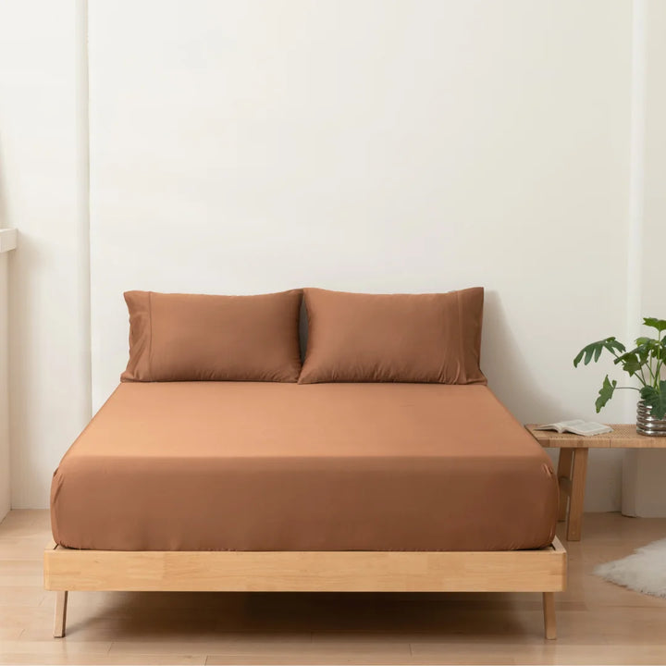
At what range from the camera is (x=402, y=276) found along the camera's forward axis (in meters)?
4.17

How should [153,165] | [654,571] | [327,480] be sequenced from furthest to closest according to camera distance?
[153,165] > [654,571] > [327,480]

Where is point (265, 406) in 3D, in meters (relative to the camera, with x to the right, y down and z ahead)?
(-0.24, 0.26, 3.47)

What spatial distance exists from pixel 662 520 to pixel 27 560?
2.52m

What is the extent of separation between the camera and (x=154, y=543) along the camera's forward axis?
2861 millimetres

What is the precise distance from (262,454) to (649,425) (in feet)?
5.70

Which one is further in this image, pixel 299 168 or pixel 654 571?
pixel 299 168

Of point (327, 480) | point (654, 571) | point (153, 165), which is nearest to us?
point (327, 480)

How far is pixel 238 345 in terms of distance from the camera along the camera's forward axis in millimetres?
3887

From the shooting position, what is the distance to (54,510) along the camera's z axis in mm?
2846

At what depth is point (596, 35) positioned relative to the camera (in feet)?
13.2

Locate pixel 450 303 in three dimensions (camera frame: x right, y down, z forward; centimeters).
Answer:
(47, -12, 398)

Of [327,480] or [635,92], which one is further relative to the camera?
[635,92]

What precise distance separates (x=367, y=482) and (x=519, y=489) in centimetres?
44

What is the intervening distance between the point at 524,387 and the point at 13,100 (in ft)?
7.93

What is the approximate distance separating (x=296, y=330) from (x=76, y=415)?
1.00m

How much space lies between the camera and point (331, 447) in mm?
2967

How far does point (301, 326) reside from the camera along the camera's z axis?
4168mm

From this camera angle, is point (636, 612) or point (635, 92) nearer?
point (636, 612)

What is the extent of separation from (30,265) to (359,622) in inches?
80.7

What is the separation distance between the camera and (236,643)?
116 inches

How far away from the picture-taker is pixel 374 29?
13.2 ft

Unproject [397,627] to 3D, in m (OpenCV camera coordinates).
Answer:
(0.20, 0.91, 3.07)
